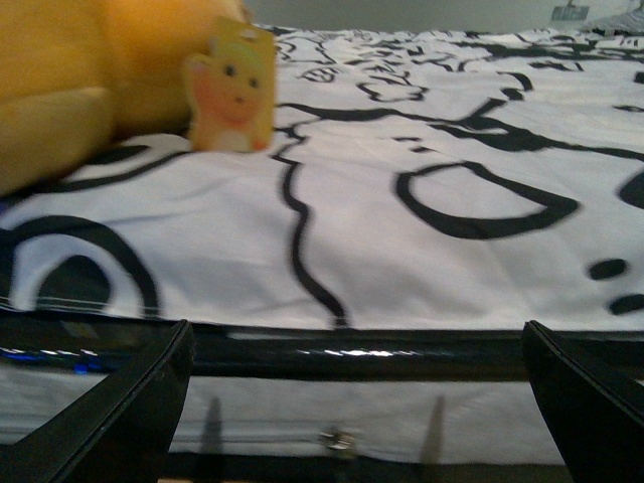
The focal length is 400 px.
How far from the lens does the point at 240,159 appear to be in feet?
0.770

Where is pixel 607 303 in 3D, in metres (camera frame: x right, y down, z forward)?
(0.124, 0.025, 0.172)

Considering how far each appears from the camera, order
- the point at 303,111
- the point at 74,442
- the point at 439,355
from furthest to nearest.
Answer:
1. the point at 303,111
2. the point at 439,355
3. the point at 74,442

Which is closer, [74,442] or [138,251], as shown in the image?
[74,442]

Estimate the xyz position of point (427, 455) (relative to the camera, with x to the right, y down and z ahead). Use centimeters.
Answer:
(5.1, 10.2, 19.3)

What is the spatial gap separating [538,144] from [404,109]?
0.122m

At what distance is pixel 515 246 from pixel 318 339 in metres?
0.099

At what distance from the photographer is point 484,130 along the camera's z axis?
11.75 inches

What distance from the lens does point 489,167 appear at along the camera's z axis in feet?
0.765

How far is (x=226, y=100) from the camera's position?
0.239 meters

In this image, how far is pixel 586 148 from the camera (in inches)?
10.25

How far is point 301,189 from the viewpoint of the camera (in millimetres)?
207

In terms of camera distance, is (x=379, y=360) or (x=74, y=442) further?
(x=379, y=360)

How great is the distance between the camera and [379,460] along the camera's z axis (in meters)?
0.198

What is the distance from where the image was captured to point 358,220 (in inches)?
7.51

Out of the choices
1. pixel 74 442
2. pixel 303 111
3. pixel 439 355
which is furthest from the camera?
pixel 303 111

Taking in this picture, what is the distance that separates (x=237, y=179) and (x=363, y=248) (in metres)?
0.078

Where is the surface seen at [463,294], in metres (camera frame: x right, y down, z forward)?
(0.062, 0.021, 0.176)

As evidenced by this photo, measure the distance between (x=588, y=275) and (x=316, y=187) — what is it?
0.436 feet

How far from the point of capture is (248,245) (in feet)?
0.605

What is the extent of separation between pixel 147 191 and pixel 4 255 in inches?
2.73

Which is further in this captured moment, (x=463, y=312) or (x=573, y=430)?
(x=463, y=312)

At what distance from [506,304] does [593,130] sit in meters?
0.203
